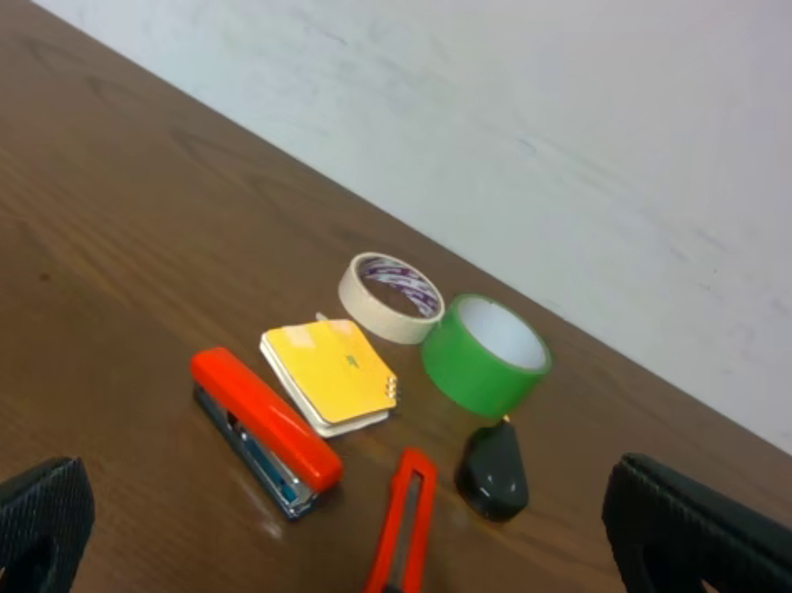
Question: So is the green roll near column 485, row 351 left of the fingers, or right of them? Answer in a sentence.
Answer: Relative to the gripper, the green roll near column 485, row 351 is on the right.

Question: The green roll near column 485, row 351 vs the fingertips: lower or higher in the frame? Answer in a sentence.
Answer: In the frame, the green roll near column 485, row 351 appears higher than the fingertips.

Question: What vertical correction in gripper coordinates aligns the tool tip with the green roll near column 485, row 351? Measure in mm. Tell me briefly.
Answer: The gripper should go 122 millimeters down.

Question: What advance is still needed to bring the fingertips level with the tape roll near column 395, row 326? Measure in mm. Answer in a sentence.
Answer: Looking down the gripper's axis, the fingertips are behind the tape roll near column 395, row 326 by 308 millimeters.

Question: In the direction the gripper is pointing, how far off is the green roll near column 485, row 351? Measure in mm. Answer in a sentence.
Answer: Along the tool axis, the green roll near column 485, row 351 sits beyond the tool tip by 262 millimeters.

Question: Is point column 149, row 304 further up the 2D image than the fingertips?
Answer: Yes.

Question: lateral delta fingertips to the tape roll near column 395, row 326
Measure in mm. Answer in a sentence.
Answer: For the fingers to line up with the tape roll near column 395, row 326, the hand should shift 38 millimeters to the right.

